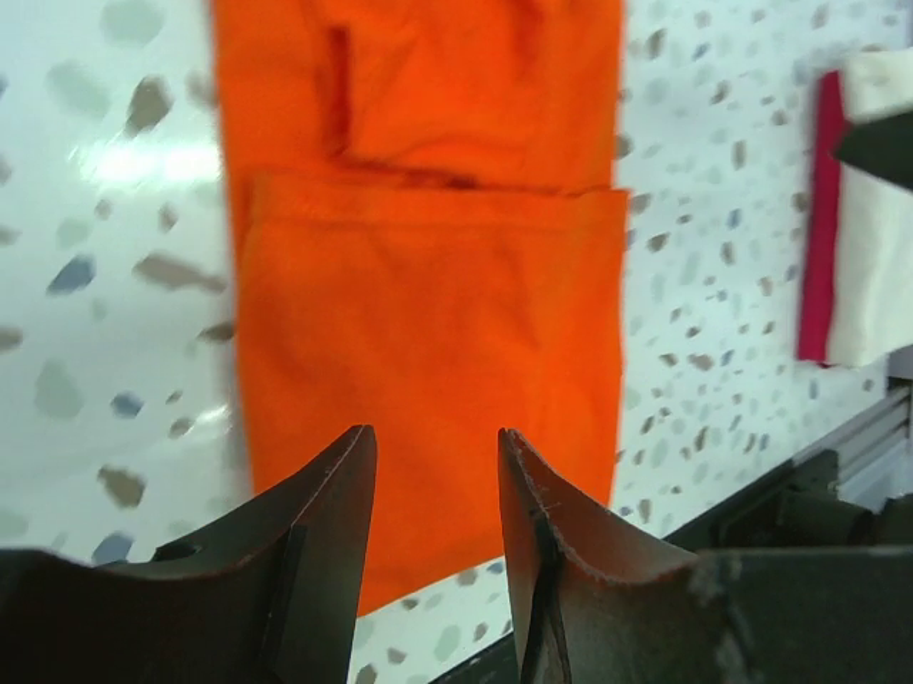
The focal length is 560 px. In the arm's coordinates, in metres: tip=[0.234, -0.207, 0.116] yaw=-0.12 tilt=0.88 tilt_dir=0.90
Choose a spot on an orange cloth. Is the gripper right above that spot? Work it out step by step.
Orange cloth: at (430, 213)
Spot straight below the gripper: (317, 379)
Offset right in the image ≈ 0.051 m
Offset up in the image ≈ 0.070 m
Image right, in the arm's axes = (cos(yaw), sin(yaw)) = (cos(-0.12), sin(-0.12)) = (0.993, -0.120)
Image up, in the arm's axes = (-sin(yaw), cos(yaw)) = (0.120, 0.993)
Move = offset right * image right + offset up * image up = 0.051 * (0.993, -0.120) + 0.070 * (0.120, 0.993) = (0.059, 0.063) m
Goal = tip + move = (0.234, -0.207) + (0.059, 0.063) = (0.293, -0.144) m
Distance to move = sqrt(0.059^2 + 0.063^2) = 0.086 m
Lined up (within 0.02 m)? 0.086 >= 0.02, so no
